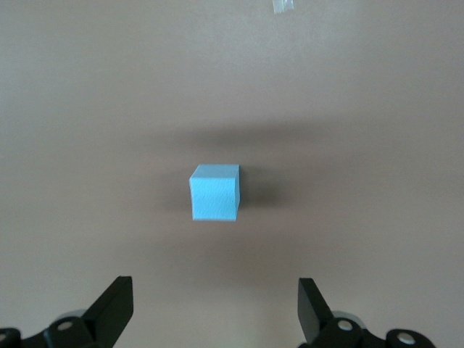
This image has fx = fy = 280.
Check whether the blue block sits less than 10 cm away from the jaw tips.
no
